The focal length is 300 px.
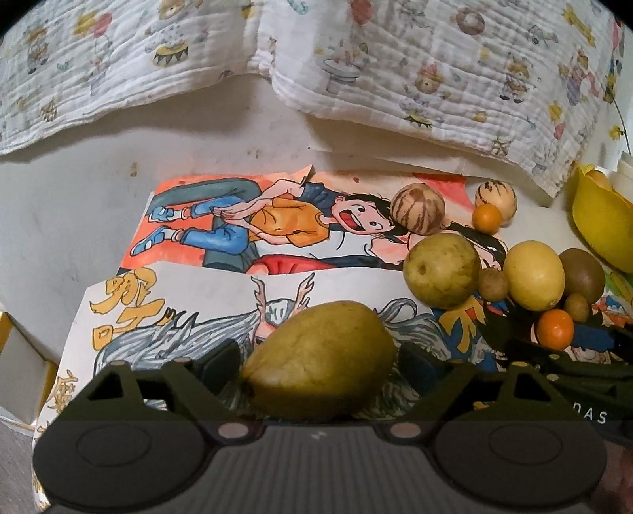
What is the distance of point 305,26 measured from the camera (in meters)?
0.157

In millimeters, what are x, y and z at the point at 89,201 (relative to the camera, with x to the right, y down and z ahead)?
(-303, -95, 289)

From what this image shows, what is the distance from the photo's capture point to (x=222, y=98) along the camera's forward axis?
0.808 feet

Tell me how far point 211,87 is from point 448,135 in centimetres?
25.2

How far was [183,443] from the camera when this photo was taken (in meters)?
0.050

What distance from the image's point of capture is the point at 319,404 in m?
0.105

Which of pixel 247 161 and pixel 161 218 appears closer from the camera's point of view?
pixel 161 218

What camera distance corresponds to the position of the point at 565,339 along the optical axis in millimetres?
160

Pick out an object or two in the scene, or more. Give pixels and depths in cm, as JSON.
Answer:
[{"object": "green pear", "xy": [316, 361], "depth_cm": 10.7}]

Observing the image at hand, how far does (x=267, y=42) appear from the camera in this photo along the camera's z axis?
19.3 cm

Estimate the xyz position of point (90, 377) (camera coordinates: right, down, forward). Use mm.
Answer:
(-129, 58, 119)

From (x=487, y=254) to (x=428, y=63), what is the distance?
0.654 feet

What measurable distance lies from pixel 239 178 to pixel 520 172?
0.372 m

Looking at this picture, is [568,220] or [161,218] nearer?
[161,218]

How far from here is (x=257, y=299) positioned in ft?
0.629

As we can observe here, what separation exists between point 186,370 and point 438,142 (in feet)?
1.020

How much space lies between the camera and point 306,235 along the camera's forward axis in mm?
251

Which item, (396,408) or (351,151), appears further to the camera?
(351,151)
